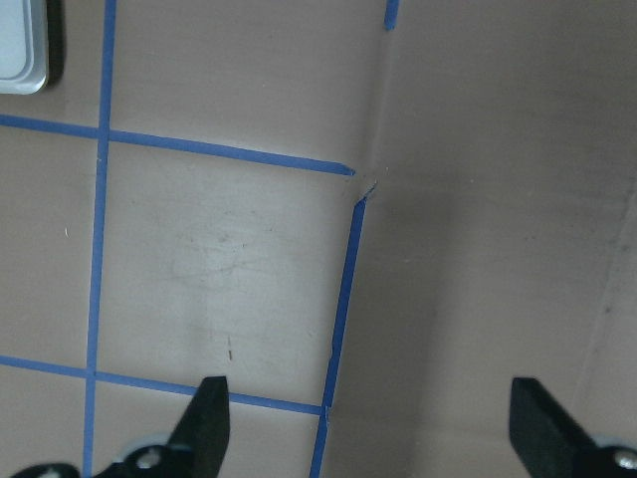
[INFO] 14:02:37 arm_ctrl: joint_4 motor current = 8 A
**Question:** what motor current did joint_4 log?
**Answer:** 8 A

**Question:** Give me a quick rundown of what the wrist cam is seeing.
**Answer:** It's looking down at a brownish-grey surface marked with a grid of blue lines, some of them broken off on the right. Two dark gripper fingers show at the bottom edge, with nothing held between them. Part of a pale, rounded-corner object is cut off at the top left.

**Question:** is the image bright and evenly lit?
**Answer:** No, it's fairly dim, and the right side is darker than the left.

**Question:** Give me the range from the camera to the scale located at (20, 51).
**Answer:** 37.5 centimeters

